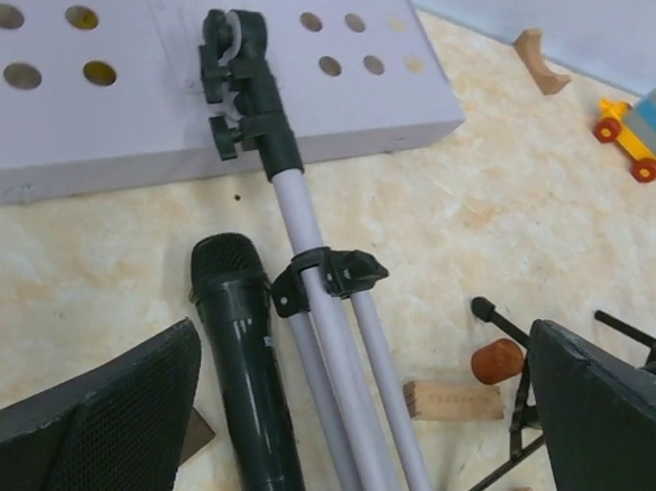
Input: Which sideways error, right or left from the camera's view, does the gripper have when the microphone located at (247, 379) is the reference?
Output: right
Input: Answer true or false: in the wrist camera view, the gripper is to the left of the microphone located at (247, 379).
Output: false
